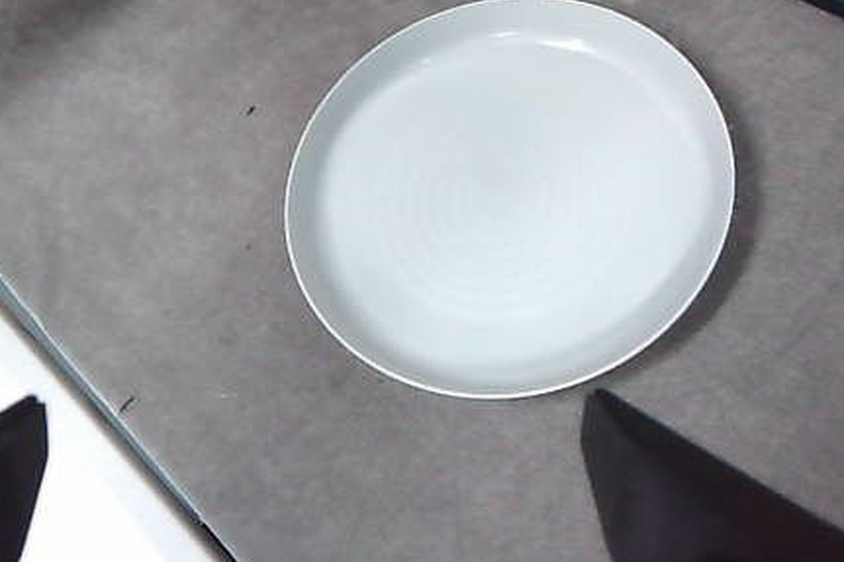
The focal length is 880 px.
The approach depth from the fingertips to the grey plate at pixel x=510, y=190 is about 254 mm.
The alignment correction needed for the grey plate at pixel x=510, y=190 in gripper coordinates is 84 mm right and 59 mm down.
